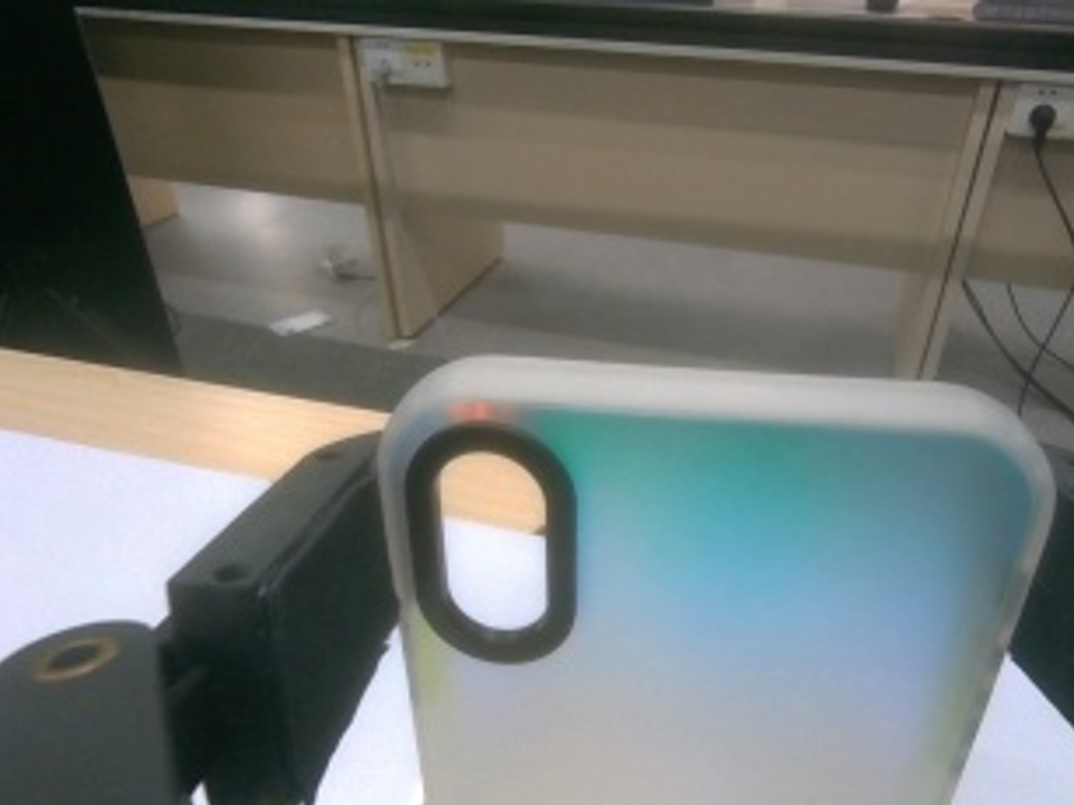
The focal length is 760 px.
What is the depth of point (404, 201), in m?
1.659
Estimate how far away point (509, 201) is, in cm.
159.7
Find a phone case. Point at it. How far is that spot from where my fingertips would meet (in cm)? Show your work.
Where the fingertips would meet: at (679, 465), depth ≈ 11.2 cm
Phone case: at (736, 694), depth ≈ 8.1 cm
Ahead = object depth - fingertip depth = 8.1 - 11.2 = -3.1 cm
Right of the fingertips ≈ 0.4 cm
Down from the fingertips ≈ 2.2 cm
Distance = sqrt(ahead^2 + right^2 + down^2) = sqrt((-3.1)^2 + 0.4^2 + 2.2^2) = 3.8 cm
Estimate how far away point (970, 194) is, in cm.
133.9
